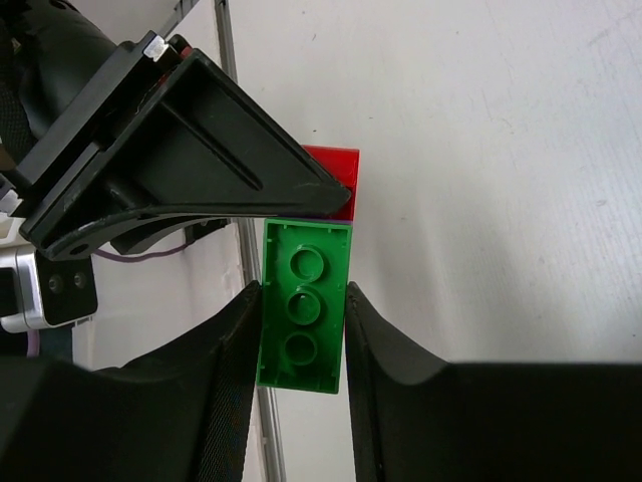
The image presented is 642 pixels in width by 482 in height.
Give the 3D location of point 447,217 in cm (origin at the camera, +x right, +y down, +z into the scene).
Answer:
(10.9, -2.5, 33.8)

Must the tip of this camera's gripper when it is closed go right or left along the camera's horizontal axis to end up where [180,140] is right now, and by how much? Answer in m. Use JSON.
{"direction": "left", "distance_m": 0.051}

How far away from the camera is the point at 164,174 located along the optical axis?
161mm

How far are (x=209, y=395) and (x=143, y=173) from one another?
116 mm

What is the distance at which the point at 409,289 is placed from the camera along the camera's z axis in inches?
13.98

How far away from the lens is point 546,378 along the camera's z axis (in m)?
0.034

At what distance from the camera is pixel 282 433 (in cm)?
44.0

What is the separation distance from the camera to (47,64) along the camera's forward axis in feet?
0.522

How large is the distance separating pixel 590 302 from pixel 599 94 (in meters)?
0.146

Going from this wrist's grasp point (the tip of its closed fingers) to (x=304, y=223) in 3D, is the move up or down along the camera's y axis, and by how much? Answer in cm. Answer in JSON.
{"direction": "up", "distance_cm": 2.5}

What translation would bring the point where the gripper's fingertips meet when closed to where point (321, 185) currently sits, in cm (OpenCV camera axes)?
(0.6, -4.1, 1.0)

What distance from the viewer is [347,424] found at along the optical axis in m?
0.385

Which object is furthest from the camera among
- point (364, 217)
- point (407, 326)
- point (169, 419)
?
point (364, 217)

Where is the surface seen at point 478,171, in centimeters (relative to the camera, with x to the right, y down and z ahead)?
(13.1, -6.3, 32.4)

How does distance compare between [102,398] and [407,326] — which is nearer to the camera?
[102,398]

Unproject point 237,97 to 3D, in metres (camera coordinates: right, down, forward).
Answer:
(-0.033, -0.058, 0.153)

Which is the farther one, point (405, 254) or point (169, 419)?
point (405, 254)

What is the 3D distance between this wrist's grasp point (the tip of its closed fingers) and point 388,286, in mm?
231

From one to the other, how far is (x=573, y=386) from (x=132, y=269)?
775 mm

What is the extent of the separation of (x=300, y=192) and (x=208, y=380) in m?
0.097

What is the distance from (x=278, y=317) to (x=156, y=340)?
56.5cm

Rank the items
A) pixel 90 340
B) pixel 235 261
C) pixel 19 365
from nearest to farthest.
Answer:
pixel 19 365 → pixel 235 261 → pixel 90 340

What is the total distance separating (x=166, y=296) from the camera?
2.055 ft

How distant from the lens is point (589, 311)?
26.7 cm

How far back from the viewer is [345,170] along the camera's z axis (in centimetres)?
17.2

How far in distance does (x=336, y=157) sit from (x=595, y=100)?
22.2cm
